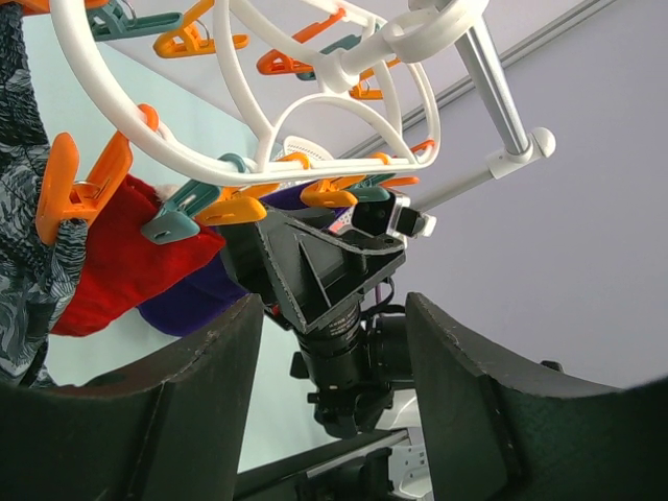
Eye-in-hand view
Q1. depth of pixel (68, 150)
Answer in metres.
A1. The z-distance from the camera to pixel (68, 150) is 0.151 metres.

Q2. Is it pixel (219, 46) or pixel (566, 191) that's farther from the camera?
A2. Comparing pixel (566, 191) and pixel (219, 46), the more distant object is pixel (566, 191).

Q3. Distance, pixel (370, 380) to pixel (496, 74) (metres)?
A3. The direct distance between pixel (370, 380) and pixel (496, 74) works out to 0.255 metres.

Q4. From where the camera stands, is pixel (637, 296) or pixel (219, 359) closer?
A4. Checking pixel (637, 296) against pixel (219, 359), the one with less depth is pixel (219, 359).

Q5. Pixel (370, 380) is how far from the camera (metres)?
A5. The range from the camera to pixel (370, 380) is 0.352 metres.

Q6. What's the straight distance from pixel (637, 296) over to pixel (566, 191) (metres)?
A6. The Euclidean distance from pixel (637, 296) to pixel (566, 191) measures 0.248 metres.

